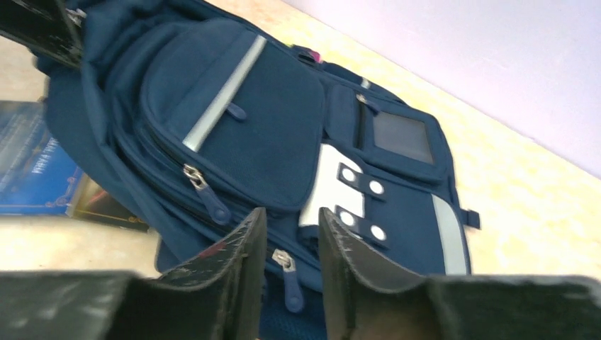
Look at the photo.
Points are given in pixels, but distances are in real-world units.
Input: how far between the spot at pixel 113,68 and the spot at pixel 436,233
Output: roughly 32.7 centimeters
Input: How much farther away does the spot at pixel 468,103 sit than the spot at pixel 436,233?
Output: roughly 26.9 centimeters
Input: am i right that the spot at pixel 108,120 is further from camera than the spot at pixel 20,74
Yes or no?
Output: no
